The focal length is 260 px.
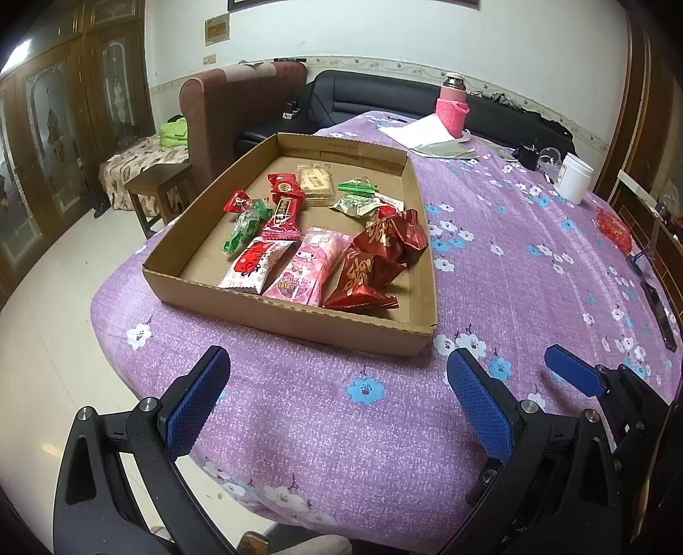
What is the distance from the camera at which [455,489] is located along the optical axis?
0.102m

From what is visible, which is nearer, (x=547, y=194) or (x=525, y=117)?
(x=547, y=194)

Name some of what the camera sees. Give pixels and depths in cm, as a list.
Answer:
- shallow cardboard tray (295,324): 15.5 cm
- pink thermos (452,106): 49.8 cm
- purple flowered tablecloth (512,265): 24.9 cm
- brown armchair (239,106): 112.0 cm
- black sofa (376,94): 130.7 cm
- red-and-white pack (252,266): 18.4 cm

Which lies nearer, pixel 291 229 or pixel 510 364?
pixel 510 364

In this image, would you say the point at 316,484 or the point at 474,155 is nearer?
the point at 316,484

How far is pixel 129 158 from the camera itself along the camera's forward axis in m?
1.503

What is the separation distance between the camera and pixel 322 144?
0.351 m

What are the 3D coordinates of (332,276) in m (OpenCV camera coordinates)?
(-0.004, -0.002, 0.207)

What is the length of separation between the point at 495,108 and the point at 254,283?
5.683ft

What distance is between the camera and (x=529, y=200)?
14.50 inches

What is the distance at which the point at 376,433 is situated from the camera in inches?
5.01

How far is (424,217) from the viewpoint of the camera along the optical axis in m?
0.228

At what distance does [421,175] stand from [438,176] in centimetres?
3.5

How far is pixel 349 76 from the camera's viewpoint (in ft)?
4.356

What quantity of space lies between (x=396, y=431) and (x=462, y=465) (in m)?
0.048

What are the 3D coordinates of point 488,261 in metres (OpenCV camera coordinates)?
(0.160, -0.018, 0.249)

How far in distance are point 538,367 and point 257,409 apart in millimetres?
214

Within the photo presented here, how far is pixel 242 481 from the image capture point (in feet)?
0.358
